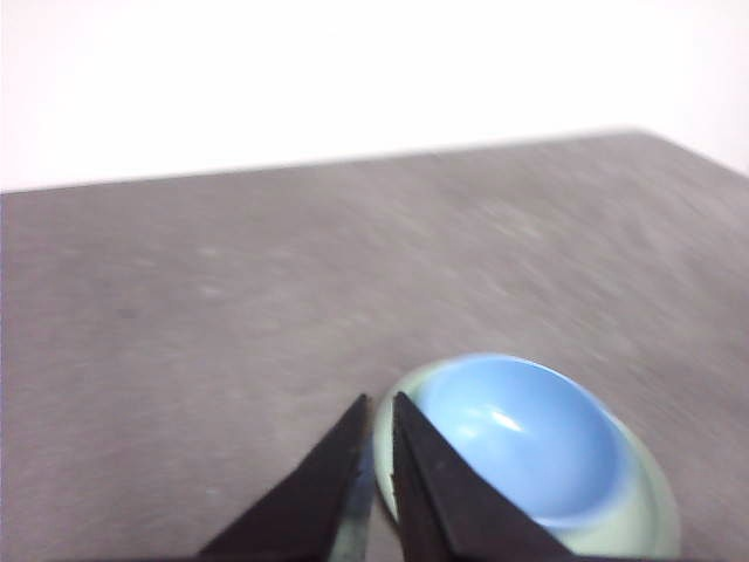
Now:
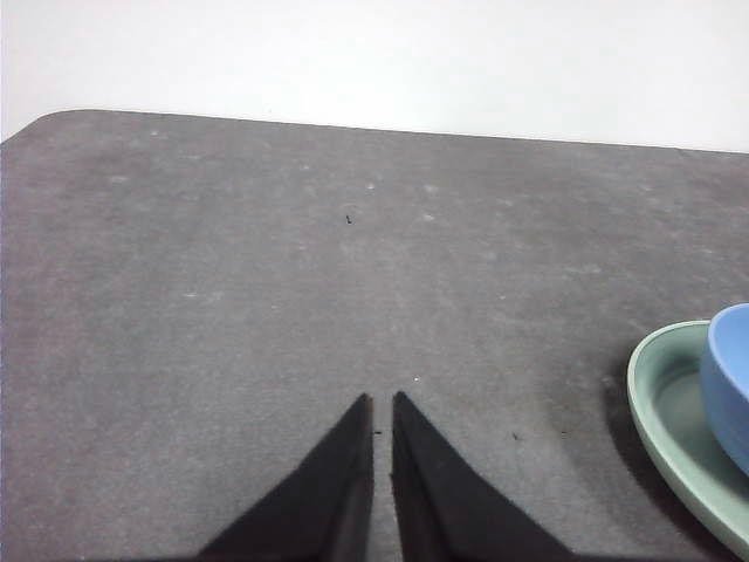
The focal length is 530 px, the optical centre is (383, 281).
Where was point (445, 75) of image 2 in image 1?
[204, 118]
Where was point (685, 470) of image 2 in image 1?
hidden
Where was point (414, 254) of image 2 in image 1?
[197, 344]
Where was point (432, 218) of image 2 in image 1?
[213, 291]
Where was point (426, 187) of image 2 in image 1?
[204, 251]
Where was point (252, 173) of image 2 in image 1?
[4, 274]
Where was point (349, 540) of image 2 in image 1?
on the gripper
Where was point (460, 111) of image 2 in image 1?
[228, 149]
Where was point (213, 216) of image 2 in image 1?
out of view
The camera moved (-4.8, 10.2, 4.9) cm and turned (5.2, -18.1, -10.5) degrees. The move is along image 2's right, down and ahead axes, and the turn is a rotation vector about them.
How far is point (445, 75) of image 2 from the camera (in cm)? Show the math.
Same point in image 1: (204, 118)
Lens distortion: small
With the camera's turn undone = (204, 118) rotated by (-5.2, 18.1, 10.5) degrees = (405, 163)
Parallax in y = 163 - 75 = 88 px
Pixels from centre = 163 - 281 = -118 px
Depth = (focal length × move down - pixels from centre × move ahead) / parallax = (530 × 10.2 - (-118) × 4.9) / 88 = (5406 - (-578.2)) / 88 = 5984.2 / 88 = 68.0 cm
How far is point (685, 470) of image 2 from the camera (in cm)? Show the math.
Same point in image 1: hidden, so can't triangulate
Depth by eye ≈ 27.0 cm
